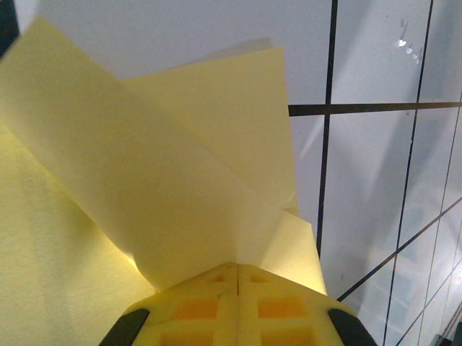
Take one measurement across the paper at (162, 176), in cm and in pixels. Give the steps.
Real span ~ 3.4 cm
Edge pixels: (111, 239), (199, 131)
Span in the image = sqrt((199 - 111)**2 + (239 - 131)**2) = 139 px
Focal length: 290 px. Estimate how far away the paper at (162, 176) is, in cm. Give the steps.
Distance from the camera = focal length * real span / span in the image = 290 * 3.4 / 139 = 7.1 cm
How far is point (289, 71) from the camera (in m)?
0.095
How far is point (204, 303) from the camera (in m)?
0.071
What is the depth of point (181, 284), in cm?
7.7
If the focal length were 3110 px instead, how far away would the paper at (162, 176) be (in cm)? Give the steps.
Distance from the camera = focal length * real span / span in the image = 3110 * 3.4 / 139 = 76.1 cm
